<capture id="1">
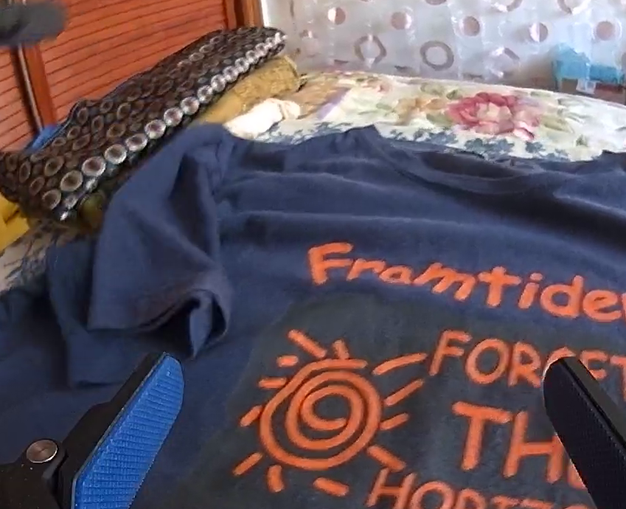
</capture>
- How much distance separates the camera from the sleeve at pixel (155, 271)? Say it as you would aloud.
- two hundred sixty-two millimetres
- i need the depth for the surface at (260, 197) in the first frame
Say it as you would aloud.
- three hundred seven millimetres
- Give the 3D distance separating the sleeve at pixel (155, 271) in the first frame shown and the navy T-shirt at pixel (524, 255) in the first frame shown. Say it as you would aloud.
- two hundred thirteen millimetres
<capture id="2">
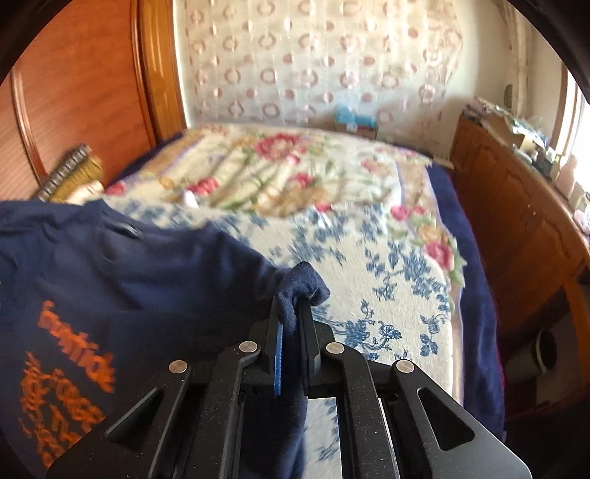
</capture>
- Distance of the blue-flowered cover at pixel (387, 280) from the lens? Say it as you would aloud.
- one hundred eighty-one millimetres
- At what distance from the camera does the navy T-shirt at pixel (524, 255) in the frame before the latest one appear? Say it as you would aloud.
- two hundred thirty-two millimetres
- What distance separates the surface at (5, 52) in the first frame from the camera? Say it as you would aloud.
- six hundred sixty-seven millimetres
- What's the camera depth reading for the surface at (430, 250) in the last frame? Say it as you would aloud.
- five hundred fifty-seven millimetres
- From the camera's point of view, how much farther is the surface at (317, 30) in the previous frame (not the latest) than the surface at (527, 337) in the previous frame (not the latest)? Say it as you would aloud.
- one thousand eight hundred eighty-two millimetres
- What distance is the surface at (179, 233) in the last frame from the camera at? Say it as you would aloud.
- two hundred thirteen millimetres
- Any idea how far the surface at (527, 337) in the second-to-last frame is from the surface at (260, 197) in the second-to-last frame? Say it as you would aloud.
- one hundred ninety-four millimetres
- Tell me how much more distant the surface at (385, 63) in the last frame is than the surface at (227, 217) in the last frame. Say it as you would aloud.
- nine hundred twelve millimetres
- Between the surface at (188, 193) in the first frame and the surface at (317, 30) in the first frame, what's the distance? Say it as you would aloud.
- two thousand seventy-one millimetres
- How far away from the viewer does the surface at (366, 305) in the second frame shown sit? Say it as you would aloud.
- one hundred sixty-six millimetres
